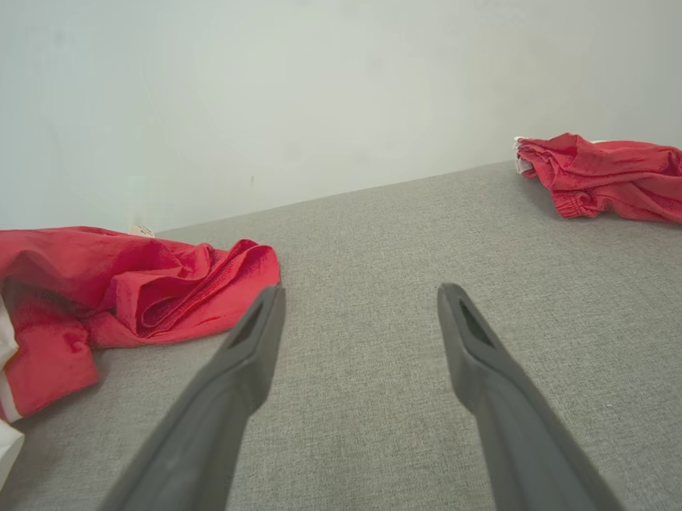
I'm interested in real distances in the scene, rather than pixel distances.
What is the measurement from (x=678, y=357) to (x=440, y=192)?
0.901 feet

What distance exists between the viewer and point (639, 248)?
0.854ft

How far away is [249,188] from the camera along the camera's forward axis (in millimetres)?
648

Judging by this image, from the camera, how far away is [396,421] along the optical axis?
0.617ft

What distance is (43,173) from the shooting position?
0.633m

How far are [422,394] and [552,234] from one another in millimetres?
185

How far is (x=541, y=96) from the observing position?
584 mm

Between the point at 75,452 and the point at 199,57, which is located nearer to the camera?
the point at 75,452

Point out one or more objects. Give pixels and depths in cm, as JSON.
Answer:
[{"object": "garment", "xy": [61, 296], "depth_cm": 28.3}]

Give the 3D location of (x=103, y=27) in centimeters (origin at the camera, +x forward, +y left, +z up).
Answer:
(54.8, 31.7, 30.4)

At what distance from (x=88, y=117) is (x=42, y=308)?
0.441 metres

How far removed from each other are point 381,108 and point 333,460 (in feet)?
1.739

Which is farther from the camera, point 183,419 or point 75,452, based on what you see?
point 75,452

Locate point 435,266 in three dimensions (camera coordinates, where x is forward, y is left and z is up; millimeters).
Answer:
(289, -73, -8)

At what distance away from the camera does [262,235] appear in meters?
0.403

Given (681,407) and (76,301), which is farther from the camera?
(76,301)

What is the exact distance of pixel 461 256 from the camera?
293 millimetres

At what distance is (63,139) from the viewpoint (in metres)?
0.611
